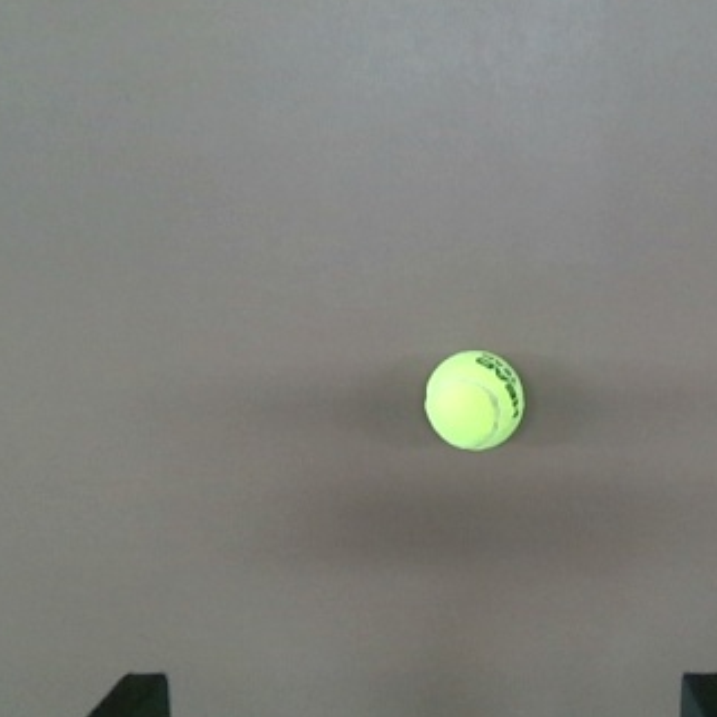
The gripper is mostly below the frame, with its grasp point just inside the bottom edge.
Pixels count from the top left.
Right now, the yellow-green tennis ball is 0.40 metres from the gripper tips.
